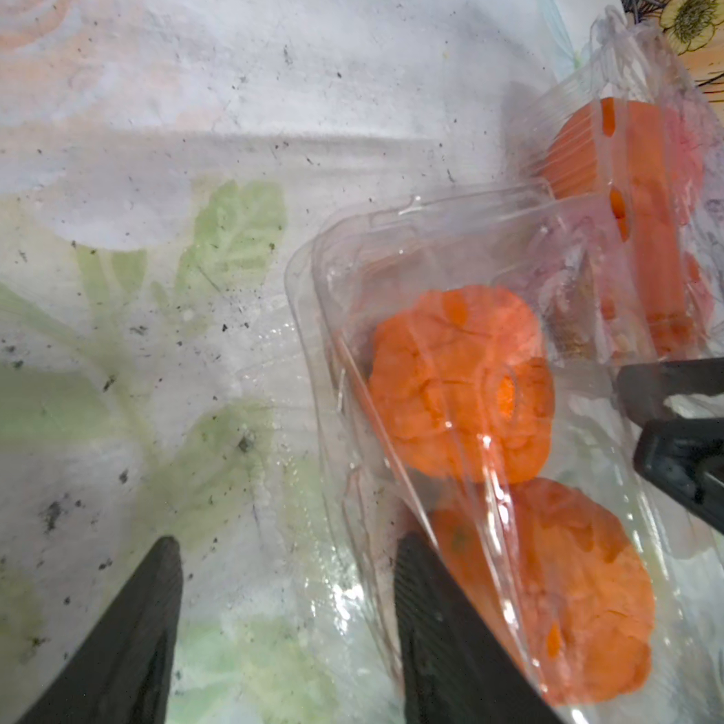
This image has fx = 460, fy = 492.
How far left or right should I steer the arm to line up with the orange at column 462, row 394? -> right: 1.9 in
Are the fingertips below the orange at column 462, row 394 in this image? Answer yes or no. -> yes
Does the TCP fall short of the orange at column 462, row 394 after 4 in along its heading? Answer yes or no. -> no
